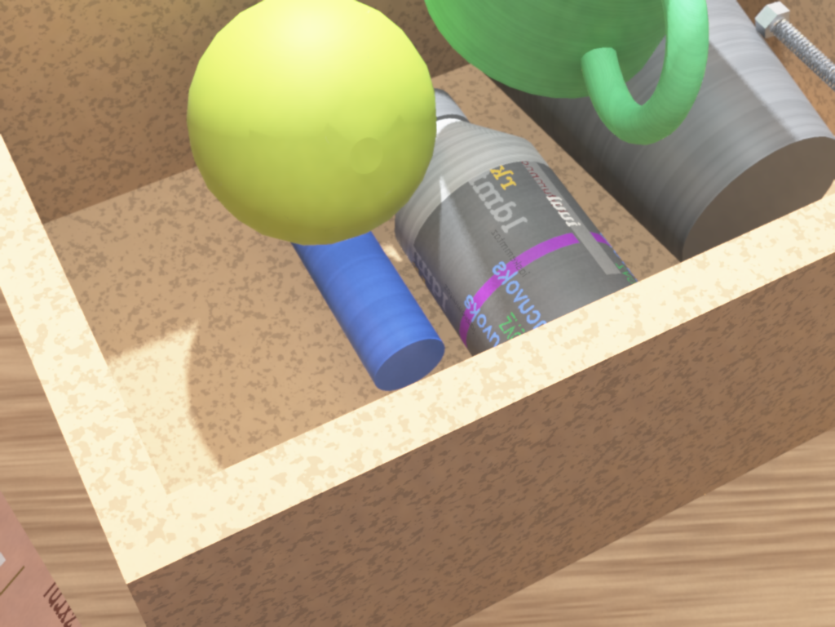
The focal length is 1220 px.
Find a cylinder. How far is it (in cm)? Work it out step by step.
Pixel: (374, 310)
Endpoints: (338, 321), (403, 282)
Apparent size = √((403 − 338)² + (321 − 282)²) = 76 px
True size ≈ 2.4 cm
Distance from the camera = focal length × true size ÷ apparent size = 1220 × 2.4 ÷ 76 = 38.5 cm
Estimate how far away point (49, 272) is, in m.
0.263
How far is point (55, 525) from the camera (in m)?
0.359
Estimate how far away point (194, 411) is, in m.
0.377
